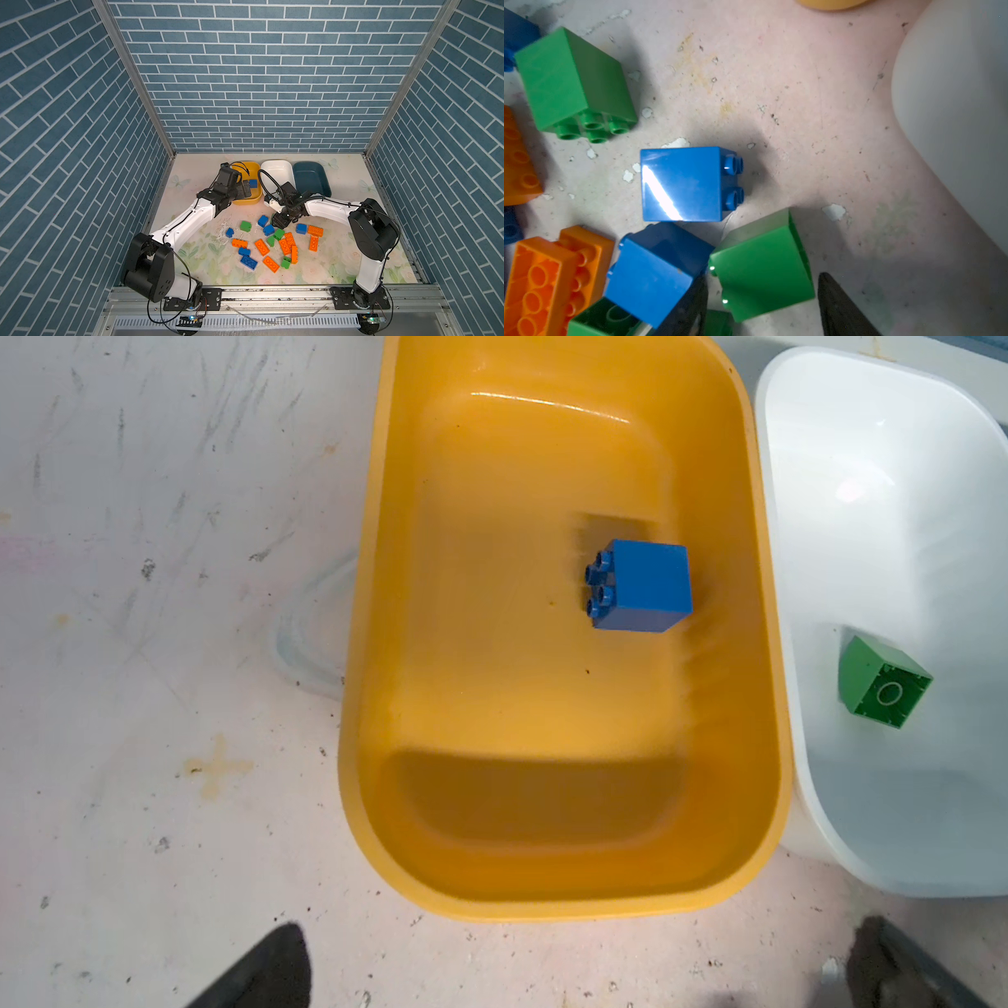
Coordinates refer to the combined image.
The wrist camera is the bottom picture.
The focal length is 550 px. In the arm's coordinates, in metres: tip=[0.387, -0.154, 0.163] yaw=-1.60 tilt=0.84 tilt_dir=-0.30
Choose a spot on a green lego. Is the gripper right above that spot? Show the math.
Green lego: at (880, 685)
Where the gripper would land: (489, 891)
Offset right in the picture ≈ 0.205 m
Offset up in the picture ≈ 0.082 m
Picture right, in the arm's axes = (cos(yaw), sin(yaw)) = (cos(-1.60), sin(-1.60)) = (-0.029, -1.000)
Picture up, in the arm's axes = (-sin(yaw), cos(yaw)) = (1.000, -0.029)
Move = offset right * picture right + offset up * picture up = 0.205 * (-0.029, -1.000) + 0.082 * (1.000, -0.029) = (0.076, -0.207) m
New position = tip + move = (0.387, -0.154) + (0.076, -0.207) = (0.463, -0.361) m
Length of the move = sqrt(0.076^2 + (-0.207)^2) = 0.221 m
Lined up (within 0.02 m)? 0.221 >= 0.02, so no
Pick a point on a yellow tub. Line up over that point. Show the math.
Yellow tub: at (374, 600)
Where the gripper would land: (489, 891)
Offset right in the picture ≈ -0.045 m
Offset up in the picture ≈ 0.088 m
Picture right, in the arm's axes = (cos(yaw), sin(yaw)) = (cos(-1.60), sin(-1.60)) = (-0.029, -1.000)
Picture up, in the arm's axes = (-sin(yaw), cos(yaw)) = (1.000, -0.029)
Move = offset right * picture right + offset up * picture up = -0.045 * (-0.029, -1.000) + 0.088 * (1.000, -0.029) = (0.089, 0.042) m
New position = tip + move = (0.387, -0.154) + (0.089, 0.042) = (0.476, -0.112) m
Length of the move = sqrt(0.089^2 + 0.042^2) = 0.098 m
Lined up already (within 0.02 m)? 0.098 >= 0.02, so no
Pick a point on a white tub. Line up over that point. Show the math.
White tub: at (919, 512)
Where the gripper would land: (489, 891)
Offset right in the picture ≈ 0.264 m
Offset up in the picture ≈ 0.189 m
Picture right, in the arm's axes = (cos(yaw), sin(yaw)) = (cos(-1.60), sin(-1.60)) = (-0.029, -1.000)
Picture up, in the arm's axes = (-sin(yaw), cos(yaw)) = (1.000, -0.029)
Move = offset right * picture right + offset up * picture up = 0.264 * (-0.029, -1.000) + 0.189 * (1.000, -0.029) = (0.181, -0.269) m
New position = tip + move = (0.387, -0.154) + (0.181, -0.269) = (0.568, -0.423) m
Length of the move = sqrt(0.181^2 + (-0.269)^2) = 0.324 m
Lined up already (within 0.02 m)? 0.324 >= 0.02, so no
